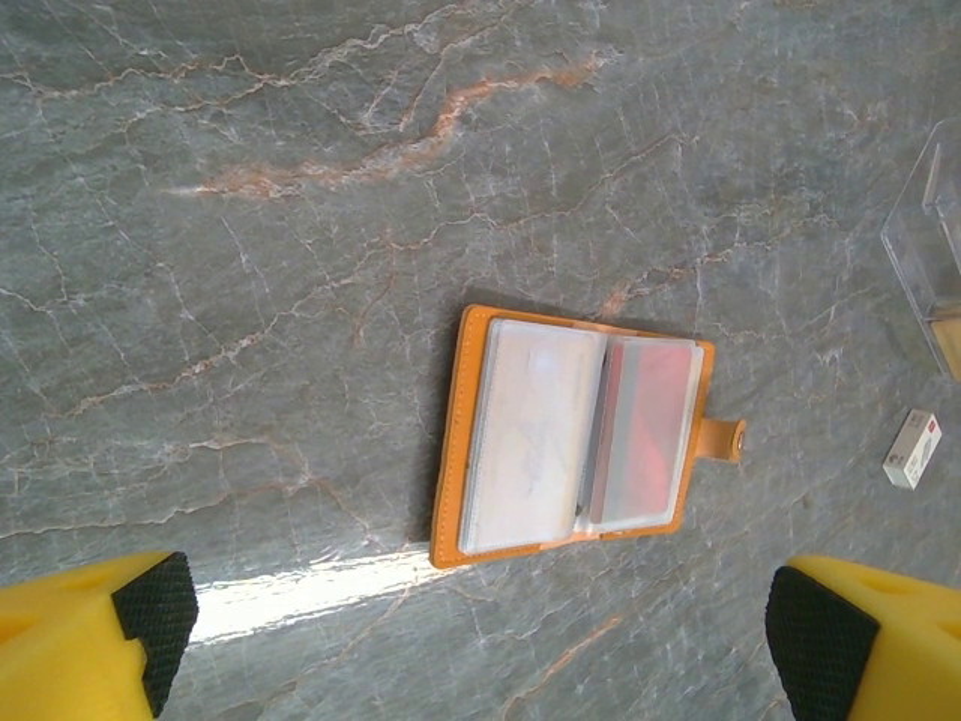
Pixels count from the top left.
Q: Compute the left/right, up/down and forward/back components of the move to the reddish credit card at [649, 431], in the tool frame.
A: Right by 8.2 centimeters / down by 8.4 centimeters / forward by 17.6 centimeters
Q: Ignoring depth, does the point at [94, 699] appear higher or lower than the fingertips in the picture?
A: Lower
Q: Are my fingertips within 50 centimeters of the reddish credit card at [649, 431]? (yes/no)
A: Yes
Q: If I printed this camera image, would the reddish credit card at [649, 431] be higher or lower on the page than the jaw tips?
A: Higher
